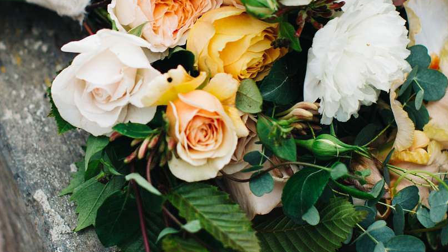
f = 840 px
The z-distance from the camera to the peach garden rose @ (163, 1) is 555 millimeters.
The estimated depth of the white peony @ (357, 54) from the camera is 540 millimeters.
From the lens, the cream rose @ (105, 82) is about 529 millimeters away.
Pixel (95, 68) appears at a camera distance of 536 millimeters.
